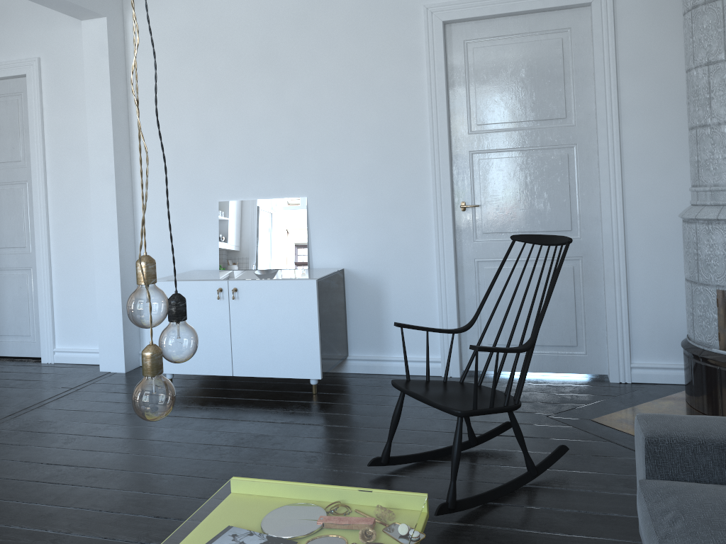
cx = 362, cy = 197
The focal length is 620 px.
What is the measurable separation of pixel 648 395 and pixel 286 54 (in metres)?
3.19

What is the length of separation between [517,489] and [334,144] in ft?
8.30

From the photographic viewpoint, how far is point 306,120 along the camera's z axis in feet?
14.5

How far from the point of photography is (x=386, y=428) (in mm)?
3285

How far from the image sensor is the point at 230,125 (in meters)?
4.58

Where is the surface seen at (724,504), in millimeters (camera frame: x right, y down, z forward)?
(931, 791, 1606)

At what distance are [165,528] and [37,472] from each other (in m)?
0.97

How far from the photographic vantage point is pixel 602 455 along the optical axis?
2834 millimetres

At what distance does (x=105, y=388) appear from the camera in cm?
428

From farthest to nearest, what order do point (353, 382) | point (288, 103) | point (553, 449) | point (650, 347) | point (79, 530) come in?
point (288, 103) → point (353, 382) → point (650, 347) → point (553, 449) → point (79, 530)

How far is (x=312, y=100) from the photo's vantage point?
4.40 metres

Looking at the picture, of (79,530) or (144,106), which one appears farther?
(144,106)

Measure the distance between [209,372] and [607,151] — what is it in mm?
2872

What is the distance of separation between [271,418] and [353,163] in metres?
1.74

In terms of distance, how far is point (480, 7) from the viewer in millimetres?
4038

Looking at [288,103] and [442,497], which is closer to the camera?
[442,497]

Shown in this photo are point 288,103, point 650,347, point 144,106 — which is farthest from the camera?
point 144,106

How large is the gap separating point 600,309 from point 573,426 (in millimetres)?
981

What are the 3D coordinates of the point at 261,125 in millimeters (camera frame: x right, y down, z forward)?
(-730, -520, 4510)

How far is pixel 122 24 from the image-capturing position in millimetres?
4798

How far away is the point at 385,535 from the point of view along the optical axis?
9.22 meters

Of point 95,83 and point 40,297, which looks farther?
point 40,297

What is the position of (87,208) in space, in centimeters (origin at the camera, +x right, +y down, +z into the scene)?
(-218, 9, 495)
